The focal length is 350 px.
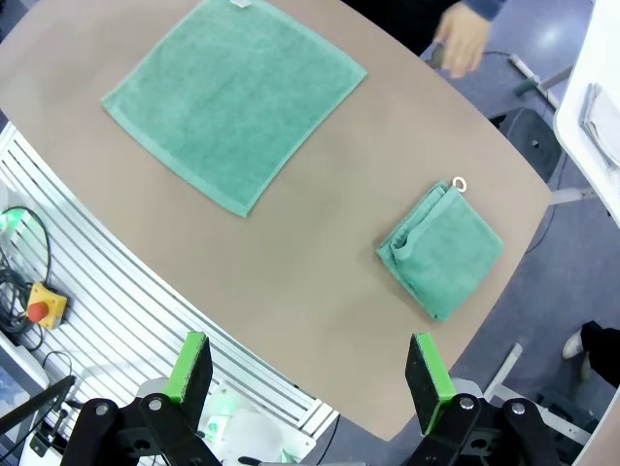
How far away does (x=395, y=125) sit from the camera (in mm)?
579

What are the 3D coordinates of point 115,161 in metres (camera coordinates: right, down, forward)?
(-0.327, -0.121, 0.519)

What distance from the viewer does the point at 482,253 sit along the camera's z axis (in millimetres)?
561

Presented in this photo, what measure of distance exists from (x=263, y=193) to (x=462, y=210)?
33.5cm

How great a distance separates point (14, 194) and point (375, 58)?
33.38 inches

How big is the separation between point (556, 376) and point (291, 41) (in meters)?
2.157

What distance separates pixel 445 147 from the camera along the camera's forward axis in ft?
1.930

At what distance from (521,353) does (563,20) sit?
2349mm

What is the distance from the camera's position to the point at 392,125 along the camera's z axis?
22.77 inches

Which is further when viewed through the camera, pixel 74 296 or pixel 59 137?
pixel 74 296

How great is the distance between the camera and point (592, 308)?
1631 millimetres

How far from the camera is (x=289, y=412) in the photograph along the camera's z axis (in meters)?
0.663

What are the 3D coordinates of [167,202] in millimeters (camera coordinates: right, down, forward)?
(-227, -49, 527)

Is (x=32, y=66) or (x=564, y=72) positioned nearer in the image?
(x=32, y=66)

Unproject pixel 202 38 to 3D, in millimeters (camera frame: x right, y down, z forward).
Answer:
(-194, -353, 548)

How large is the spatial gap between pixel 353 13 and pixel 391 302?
54.4 cm

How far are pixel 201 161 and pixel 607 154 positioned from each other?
0.953 metres

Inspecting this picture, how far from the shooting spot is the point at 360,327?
0.552 m

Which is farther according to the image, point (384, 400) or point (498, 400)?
point (498, 400)

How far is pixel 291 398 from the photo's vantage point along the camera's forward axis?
66.6 cm

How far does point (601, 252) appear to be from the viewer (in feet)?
5.431
